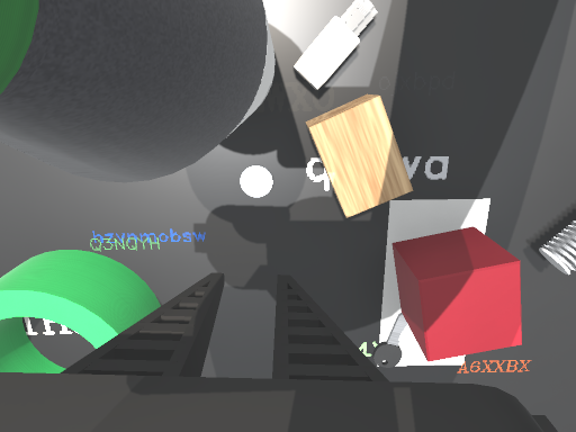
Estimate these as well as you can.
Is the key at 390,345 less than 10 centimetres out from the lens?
no

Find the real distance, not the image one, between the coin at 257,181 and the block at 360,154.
about 6.2 centimetres

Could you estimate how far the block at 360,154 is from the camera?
about 18.5 centimetres

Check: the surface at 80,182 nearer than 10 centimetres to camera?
no

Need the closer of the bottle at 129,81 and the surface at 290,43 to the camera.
the bottle at 129,81

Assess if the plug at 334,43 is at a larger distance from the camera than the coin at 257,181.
no

